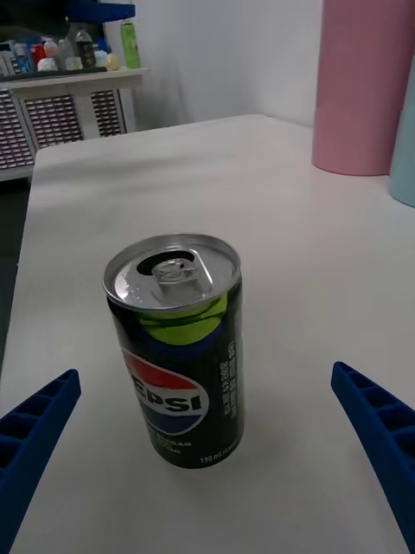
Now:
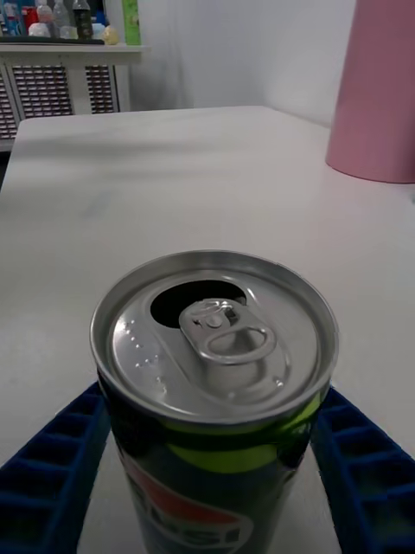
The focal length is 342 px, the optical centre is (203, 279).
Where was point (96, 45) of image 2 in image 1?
[99, 72]
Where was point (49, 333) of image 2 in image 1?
[73, 318]
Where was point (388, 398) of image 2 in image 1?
[341, 346]
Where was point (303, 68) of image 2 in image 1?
[290, 77]
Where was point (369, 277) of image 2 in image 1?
[338, 257]
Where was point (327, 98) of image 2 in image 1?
[314, 102]
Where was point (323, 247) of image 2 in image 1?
[301, 236]
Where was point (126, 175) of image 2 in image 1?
[131, 190]
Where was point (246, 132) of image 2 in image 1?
[240, 141]
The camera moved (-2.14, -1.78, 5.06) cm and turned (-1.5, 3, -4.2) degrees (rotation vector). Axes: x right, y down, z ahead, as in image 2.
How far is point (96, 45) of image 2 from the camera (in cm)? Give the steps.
Same point in image 1: (99, 72)
Lens distortion: too large to triangulate
Estimated depth ≈ 131.1 cm
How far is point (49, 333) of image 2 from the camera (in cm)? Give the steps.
Same point in image 1: (73, 318)
Lens distortion: small
With the camera's turn undone = (73, 318) rotated by (1.5, -3, 4.2) degrees = (50, 299)
Shift in y = 299 - 333 = -34 px
Pixels from centre = 299 - 279 = 20 px
Depth = (focal length * move down - pixels from centre * move ahead) / shift = (342 * (-1.78) - 20 * 5.06) / (-34) = (-608.76 - 101.2) / (-34) = -709.96 / (-34) = 20.9 cm
